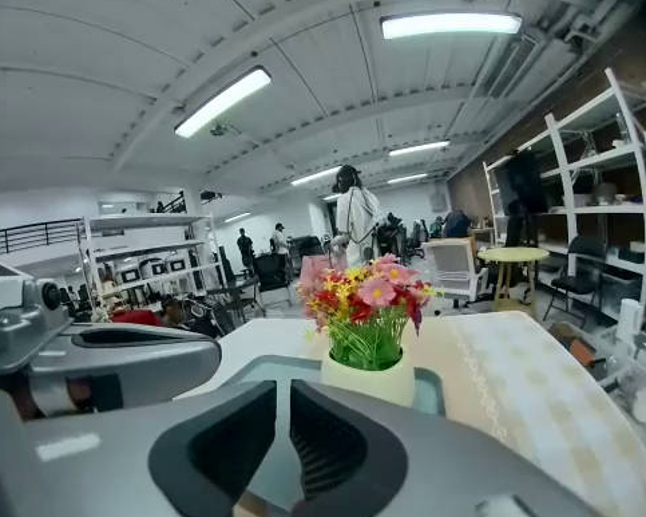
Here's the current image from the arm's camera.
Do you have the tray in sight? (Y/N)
Y

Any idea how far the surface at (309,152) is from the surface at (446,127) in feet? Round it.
~9 feet

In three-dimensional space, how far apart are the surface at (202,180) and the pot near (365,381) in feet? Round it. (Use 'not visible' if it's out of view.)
That's roughly 14 feet.

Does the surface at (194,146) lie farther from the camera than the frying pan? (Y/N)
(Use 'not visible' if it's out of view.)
not visible

